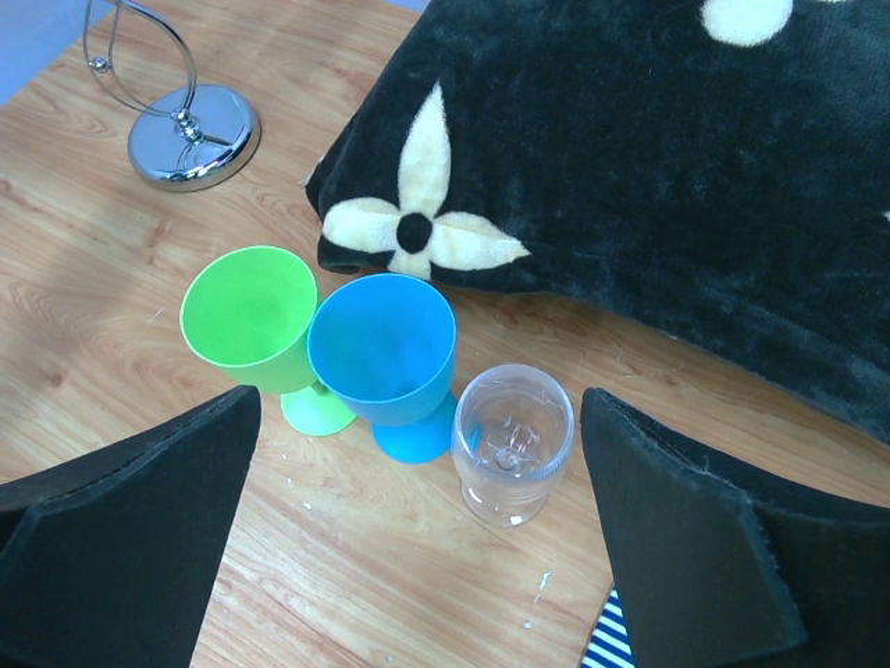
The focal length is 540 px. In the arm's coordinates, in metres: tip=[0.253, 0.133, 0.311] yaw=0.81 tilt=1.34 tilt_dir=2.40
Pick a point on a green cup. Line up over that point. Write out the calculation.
Green cup: at (252, 302)
Where the gripper would land: (458, 534)
Offset right in the image: about -0.134 m
Offset up in the image: about 0.136 m
Image right, in the arm's axes = (cos(yaw), sin(yaw)) = (cos(0.81), sin(0.81)) = (0.689, 0.724)
Image up, in the arm's axes = (-sin(yaw), cos(yaw)) = (-0.724, 0.689)
Move = offset right * image right + offset up * image up = -0.134 * (0.689, 0.724) + 0.136 * (-0.724, 0.689) = (-0.191, -0.003) m
New position = tip + move = (0.253, 0.133) + (-0.191, -0.003) = (0.062, 0.130) m
Distance to move = sqrt((-0.191)^2 + (-0.003)^2) = 0.191 m
Already lined up (within 0.02 m)? 0.191 >= 0.02, so no
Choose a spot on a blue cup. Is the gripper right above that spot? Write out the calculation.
Blue cup: at (381, 341)
Where the gripper would land: (458, 534)
Offset right in the image: about -0.044 m
Offset up in the image: about 0.107 m
Image right, in the arm's axes = (cos(yaw), sin(yaw)) = (cos(0.81), sin(0.81)) = (0.689, 0.724)
Image up, in the arm's axes = (-sin(yaw), cos(yaw)) = (-0.724, 0.689)
Move = offset right * image right + offset up * image up = -0.044 * (0.689, 0.724) + 0.107 * (-0.724, 0.689) = (-0.108, 0.042) m
New position = tip + move = (0.253, 0.133) + (-0.108, 0.042) = (0.145, 0.175) m
Distance to move = sqrt((-0.108)^2 + 0.042^2) = 0.116 m
Lined up (within 0.02 m)? 0.116 >= 0.02, so no
